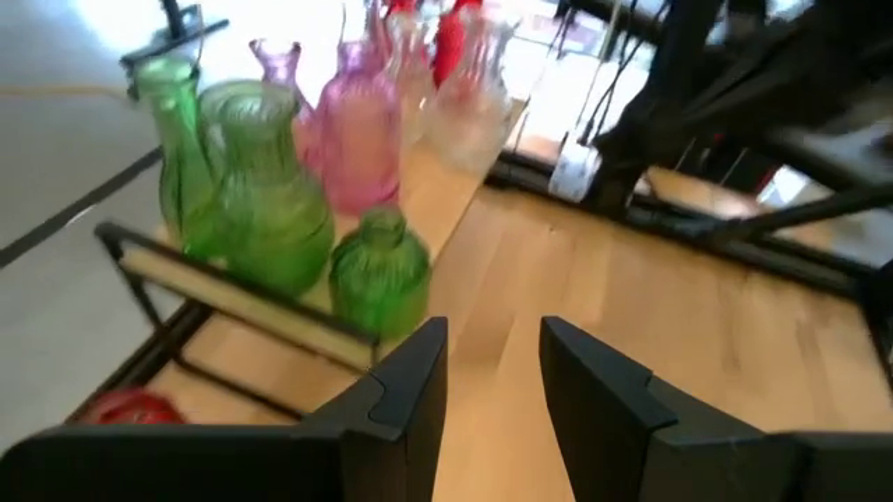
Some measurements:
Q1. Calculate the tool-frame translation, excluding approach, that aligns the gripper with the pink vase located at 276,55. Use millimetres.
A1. Left 133 millimetres, then up 81 millimetres

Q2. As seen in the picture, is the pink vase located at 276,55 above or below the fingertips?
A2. Above

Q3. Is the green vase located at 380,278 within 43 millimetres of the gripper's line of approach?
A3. No

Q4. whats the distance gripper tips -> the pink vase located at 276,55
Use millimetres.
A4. 293 millimetres

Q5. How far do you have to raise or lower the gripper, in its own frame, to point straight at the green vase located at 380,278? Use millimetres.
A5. Down 47 millimetres

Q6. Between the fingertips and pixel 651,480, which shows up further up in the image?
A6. The fingertips

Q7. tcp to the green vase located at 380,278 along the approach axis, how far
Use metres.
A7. 0.146 metres

